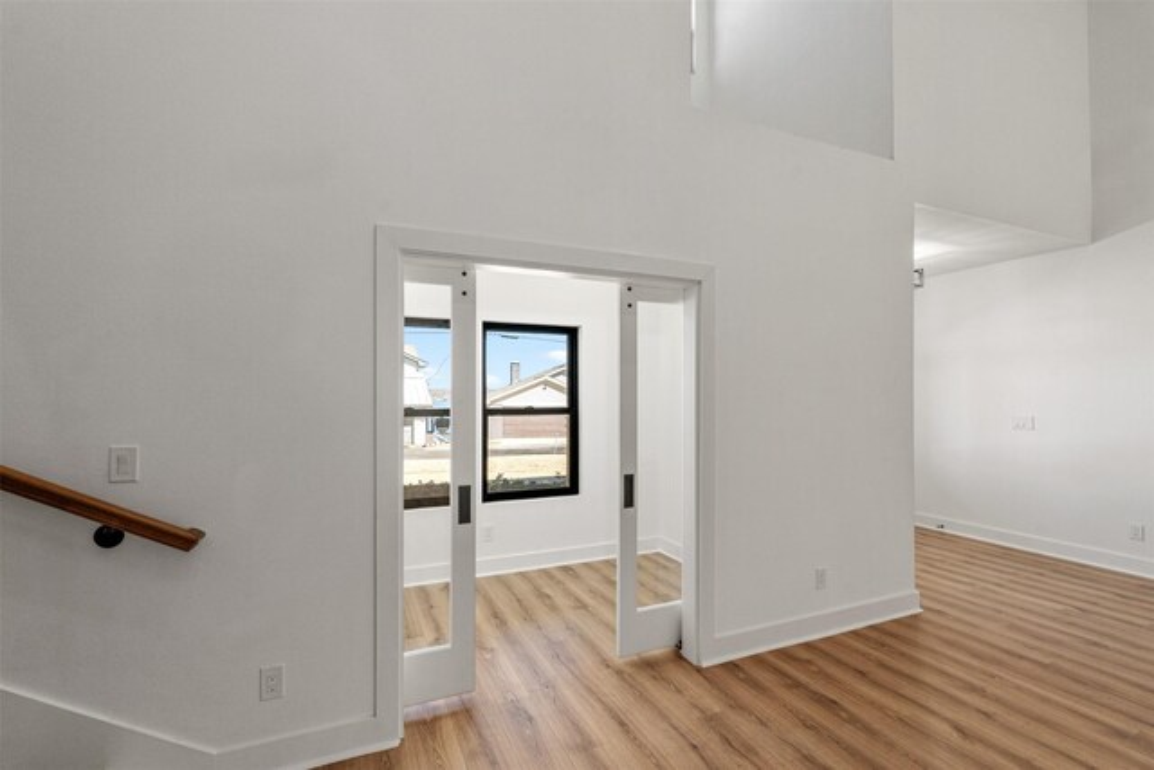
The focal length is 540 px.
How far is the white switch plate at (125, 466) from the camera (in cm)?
192.9
